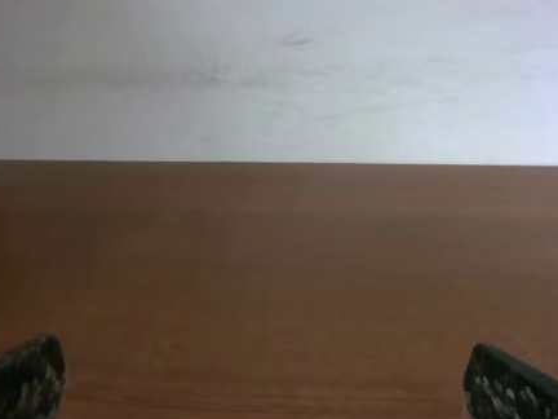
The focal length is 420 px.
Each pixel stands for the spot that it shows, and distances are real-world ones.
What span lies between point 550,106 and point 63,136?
2.325 feet

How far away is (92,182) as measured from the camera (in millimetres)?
597

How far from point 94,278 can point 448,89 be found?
490 millimetres

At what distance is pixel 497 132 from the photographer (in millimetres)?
582

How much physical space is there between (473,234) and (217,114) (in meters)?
0.378

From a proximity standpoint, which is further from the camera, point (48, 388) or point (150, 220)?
point (150, 220)

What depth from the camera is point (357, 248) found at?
434mm

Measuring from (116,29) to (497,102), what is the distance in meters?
0.524

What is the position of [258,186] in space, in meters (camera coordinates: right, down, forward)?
(-0.027, -0.030, 0.567)

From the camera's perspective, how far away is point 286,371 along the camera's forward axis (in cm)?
30.2

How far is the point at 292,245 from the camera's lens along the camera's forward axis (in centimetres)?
44.3

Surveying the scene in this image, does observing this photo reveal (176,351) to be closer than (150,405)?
No

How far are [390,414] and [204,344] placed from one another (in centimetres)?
14.5

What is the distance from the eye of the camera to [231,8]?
1.769 ft

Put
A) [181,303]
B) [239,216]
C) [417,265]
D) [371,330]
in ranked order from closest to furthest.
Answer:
1. [371,330]
2. [181,303]
3. [417,265]
4. [239,216]

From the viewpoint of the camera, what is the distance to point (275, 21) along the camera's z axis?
541mm

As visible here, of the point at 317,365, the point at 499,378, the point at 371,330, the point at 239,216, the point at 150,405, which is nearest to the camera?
the point at 499,378

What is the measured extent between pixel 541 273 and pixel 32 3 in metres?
0.692

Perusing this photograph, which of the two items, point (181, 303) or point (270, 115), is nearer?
point (181, 303)

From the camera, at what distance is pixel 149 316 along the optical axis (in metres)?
0.356

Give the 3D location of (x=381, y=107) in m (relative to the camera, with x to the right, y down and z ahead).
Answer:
(0.142, -0.140, 0.583)

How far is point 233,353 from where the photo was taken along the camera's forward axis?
0.318 metres

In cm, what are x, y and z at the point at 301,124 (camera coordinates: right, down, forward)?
(3.2, -12.2, 60.7)
